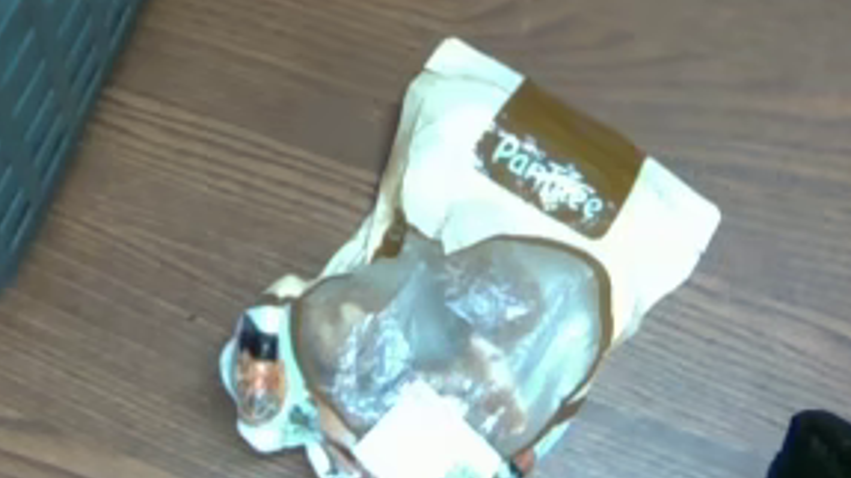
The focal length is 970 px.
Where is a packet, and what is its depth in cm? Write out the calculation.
Pixel: (410, 363)
Edge pixels: (337, 253), (571, 414)
Size in the image = √((571 - 337)² + (414 - 253)²) = 284 px
Physical size ≈ 12.3 cm
Depth = focal length · physical size / size in the image = 970 · 12.3 / 284 = 42.0 cm
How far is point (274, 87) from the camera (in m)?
0.492
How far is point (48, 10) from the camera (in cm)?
35.3
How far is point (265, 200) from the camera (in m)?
0.463
